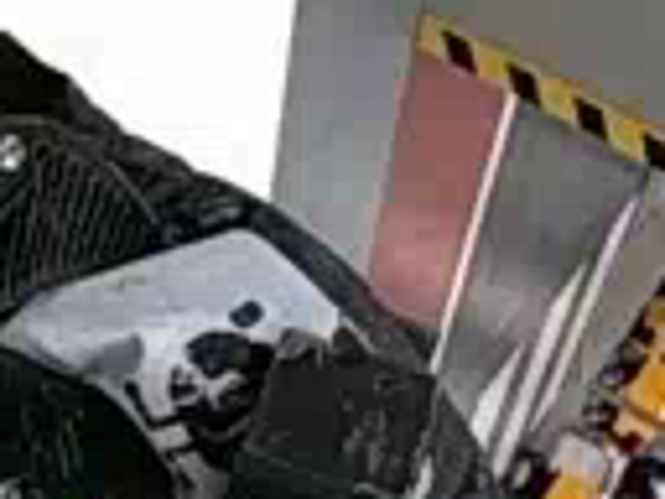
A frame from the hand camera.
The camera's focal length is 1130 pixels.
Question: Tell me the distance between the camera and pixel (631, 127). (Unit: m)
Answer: ~2.69 meters.

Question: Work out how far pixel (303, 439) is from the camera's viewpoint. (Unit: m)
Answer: ~0.19 meters.

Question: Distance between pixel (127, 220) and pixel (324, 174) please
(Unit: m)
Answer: ~2.61 meters.

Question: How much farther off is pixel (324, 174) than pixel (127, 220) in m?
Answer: ~2.61 meters.

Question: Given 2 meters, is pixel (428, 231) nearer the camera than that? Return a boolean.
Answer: False

